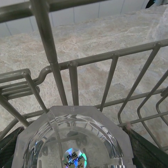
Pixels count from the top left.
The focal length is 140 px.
**Question:** In which direction and by how much should the end effector translate sideways to align with the dish rack at [43, 31] (cm)?
**Answer:** 1.3 centimeters left

**Question:** Robot, how far up or down in your own frame do you need to shift to line up with the dish rack at [43, 31] (cm)?
**Answer:** 6.8 centimeters up

